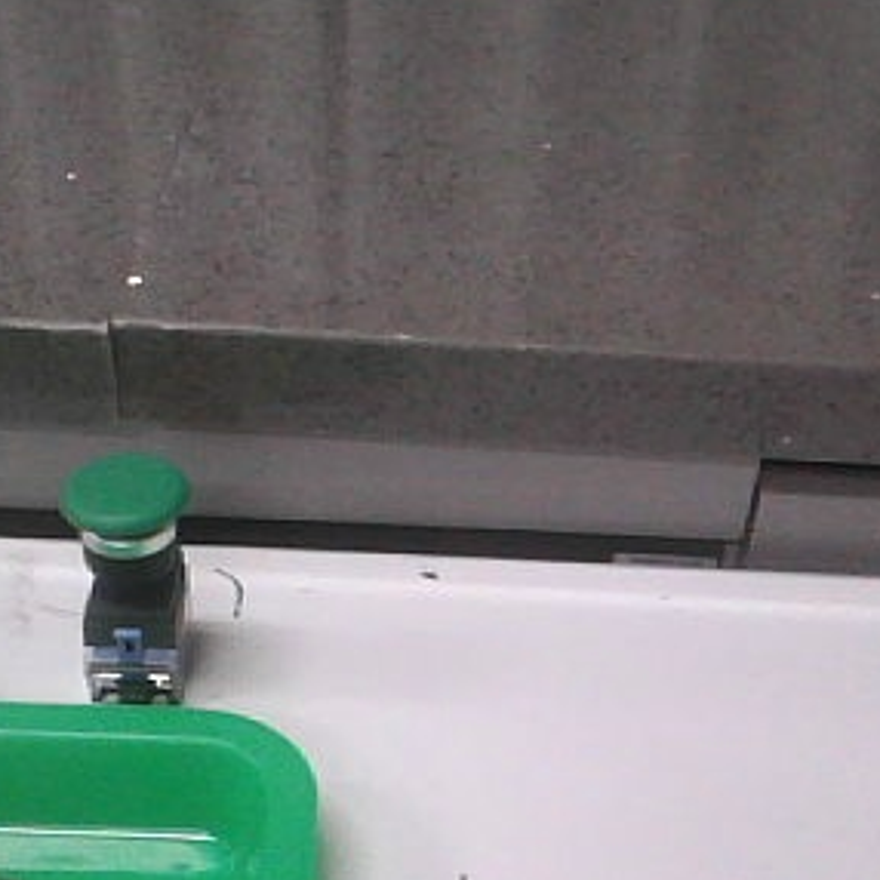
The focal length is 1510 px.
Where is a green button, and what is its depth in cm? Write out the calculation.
Pixel: (121, 496)
Opposite edges: (63, 496), (189, 496)
Size in pixels = 189 - 63 = 126 px
True size ≈ 3.7 cm
Distance = focal length × true size / size in pixels = 1510 × 3.7 / 126 = 44.3 cm
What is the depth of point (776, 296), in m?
0.54
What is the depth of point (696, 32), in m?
0.75
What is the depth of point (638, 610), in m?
0.54
